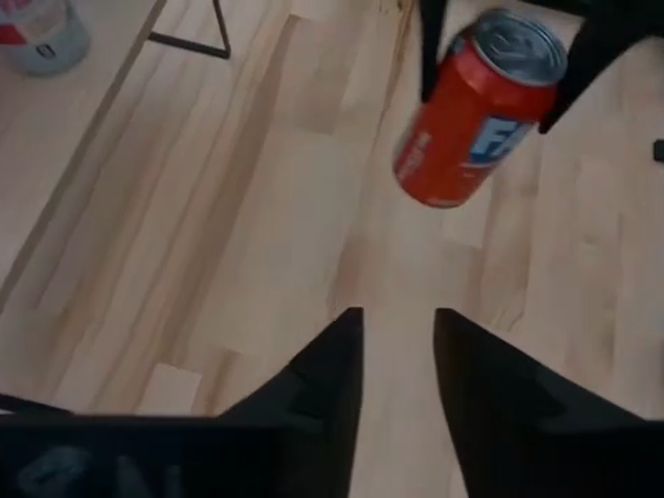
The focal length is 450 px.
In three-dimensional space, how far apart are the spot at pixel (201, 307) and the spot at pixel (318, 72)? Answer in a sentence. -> In the real scene, the spot at pixel (201, 307) and the spot at pixel (318, 72) are separated by 293 millimetres, point to point.
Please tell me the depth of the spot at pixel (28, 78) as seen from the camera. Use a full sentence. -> The camera's distance to the spot at pixel (28, 78) comes out to 324 millimetres.
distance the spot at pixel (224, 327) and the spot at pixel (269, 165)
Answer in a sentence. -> distance from the spot at pixel (224, 327) to the spot at pixel (269, 165) is roughly 172 millimetres
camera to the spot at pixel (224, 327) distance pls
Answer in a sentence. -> From the lens, the spot at pixel (224, 327) is about 414 millimetres away.
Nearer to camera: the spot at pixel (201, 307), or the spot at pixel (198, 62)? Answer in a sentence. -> Between the spot at pixel (201, 307) and the spot at pixel (198, 62), the lens is nearest to the spot at pixel (201, 307).
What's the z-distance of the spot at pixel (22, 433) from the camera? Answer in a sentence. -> In this image, the depth of the spot at pixel (22, 433) is roughly 36 millimetres.
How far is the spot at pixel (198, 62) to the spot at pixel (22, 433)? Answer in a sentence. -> The actual distance between the spot at pixel (198, 62) and the spot at pixel (22, 433) is close to 543 millimetres.
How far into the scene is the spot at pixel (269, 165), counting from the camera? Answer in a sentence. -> In this image, the depth of the spot at pixel (269, 165) is roughly 472 millimetres.
